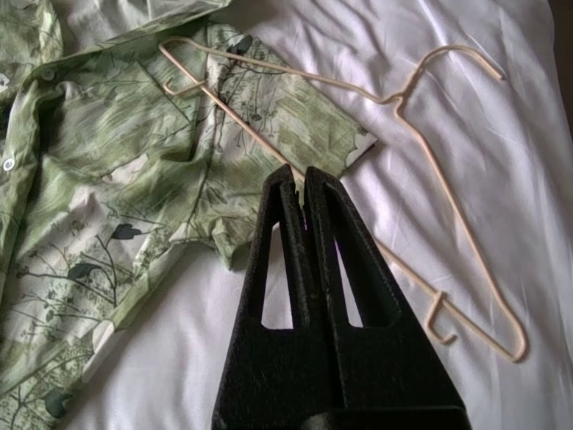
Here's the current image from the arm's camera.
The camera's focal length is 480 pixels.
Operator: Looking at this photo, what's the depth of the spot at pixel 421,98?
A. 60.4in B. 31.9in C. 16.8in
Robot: C
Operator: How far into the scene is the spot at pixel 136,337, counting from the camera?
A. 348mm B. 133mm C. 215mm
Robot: A
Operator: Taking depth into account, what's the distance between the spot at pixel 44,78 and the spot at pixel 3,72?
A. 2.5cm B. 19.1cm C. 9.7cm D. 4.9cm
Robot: D
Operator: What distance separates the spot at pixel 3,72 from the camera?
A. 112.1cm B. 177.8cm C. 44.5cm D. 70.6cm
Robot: C
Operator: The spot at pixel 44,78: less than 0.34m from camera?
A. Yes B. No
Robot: B
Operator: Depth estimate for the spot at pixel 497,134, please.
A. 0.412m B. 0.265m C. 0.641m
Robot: A
